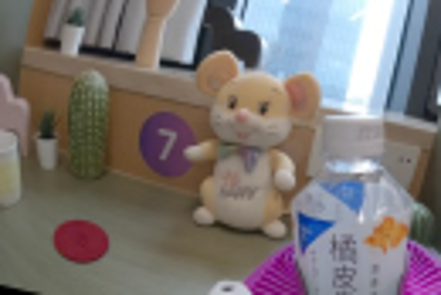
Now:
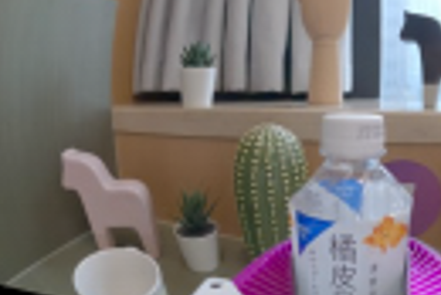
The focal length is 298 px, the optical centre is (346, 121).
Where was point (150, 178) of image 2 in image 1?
[33, 98]
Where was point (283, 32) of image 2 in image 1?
hidden
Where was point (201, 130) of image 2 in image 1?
[65, 71]
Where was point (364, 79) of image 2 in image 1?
hidden
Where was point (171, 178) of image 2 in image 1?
[45, 104]
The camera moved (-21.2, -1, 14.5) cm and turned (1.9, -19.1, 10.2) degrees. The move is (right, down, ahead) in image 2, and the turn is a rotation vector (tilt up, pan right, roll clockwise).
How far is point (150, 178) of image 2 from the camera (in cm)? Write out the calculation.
Same point in image 1: (33, 98)
Lens distortion: too large to triangulate
Depth by eye: about 42.0 cm
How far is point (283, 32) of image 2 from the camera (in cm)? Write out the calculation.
Same point in image 1: hidden, so can't triangulate
Depth by eye: about 66.8 cm
